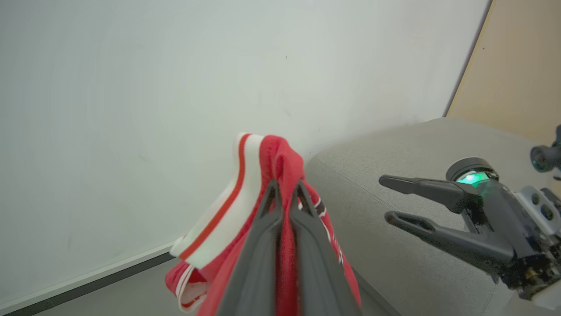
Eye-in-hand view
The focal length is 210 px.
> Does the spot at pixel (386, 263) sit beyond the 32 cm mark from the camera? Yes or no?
yes
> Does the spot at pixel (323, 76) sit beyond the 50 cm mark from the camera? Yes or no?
yes
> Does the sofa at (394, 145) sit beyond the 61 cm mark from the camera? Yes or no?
yes
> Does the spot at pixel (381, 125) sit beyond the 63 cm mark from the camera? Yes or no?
yes
